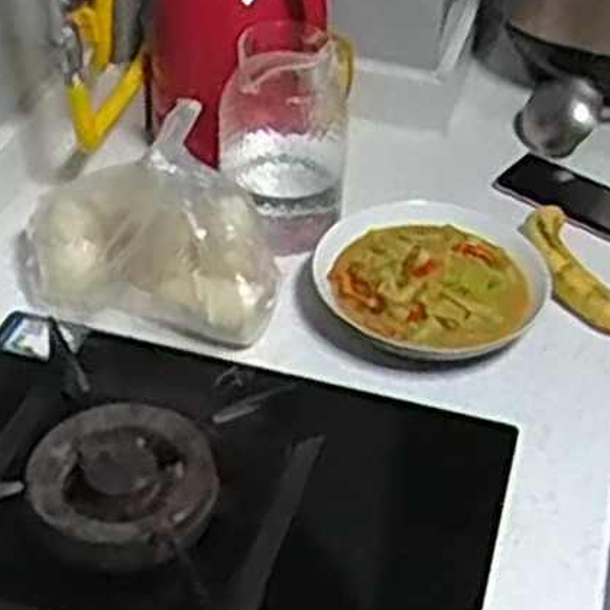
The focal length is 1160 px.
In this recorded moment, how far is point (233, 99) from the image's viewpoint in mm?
950

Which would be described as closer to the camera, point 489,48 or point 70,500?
point 70,500

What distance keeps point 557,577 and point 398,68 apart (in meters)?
0.57

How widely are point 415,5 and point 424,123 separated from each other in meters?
0.12

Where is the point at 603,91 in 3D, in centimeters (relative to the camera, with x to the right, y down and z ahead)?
(30.1, -21.6, 114.7)

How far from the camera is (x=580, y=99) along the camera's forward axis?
1127 millimetres

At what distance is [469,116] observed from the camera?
45.73 inches

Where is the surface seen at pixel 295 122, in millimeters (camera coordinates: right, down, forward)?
(-8, -158, 1000)

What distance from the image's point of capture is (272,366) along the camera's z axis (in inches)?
36.30

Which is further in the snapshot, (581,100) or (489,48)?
(489,48)

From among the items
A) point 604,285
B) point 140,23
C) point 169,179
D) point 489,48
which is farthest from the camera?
point 489,48

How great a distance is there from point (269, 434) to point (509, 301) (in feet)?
0.75

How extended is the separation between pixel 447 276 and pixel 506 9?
464 mm

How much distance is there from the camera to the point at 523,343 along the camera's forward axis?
92.7 cm

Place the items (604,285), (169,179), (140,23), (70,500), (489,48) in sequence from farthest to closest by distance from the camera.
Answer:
(489,48)
(140,23)
(604,285)
(169,179)
(70,500)

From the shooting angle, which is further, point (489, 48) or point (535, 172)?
point (489, 48)

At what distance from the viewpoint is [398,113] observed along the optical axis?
117.6cm

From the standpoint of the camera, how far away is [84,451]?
2.615 feet

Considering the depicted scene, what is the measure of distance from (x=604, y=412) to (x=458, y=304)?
0.14m

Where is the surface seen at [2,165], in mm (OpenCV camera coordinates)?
(-267, -124, 1046)

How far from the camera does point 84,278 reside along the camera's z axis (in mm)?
925

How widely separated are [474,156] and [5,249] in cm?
47.1

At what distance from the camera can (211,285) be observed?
35.65 inches
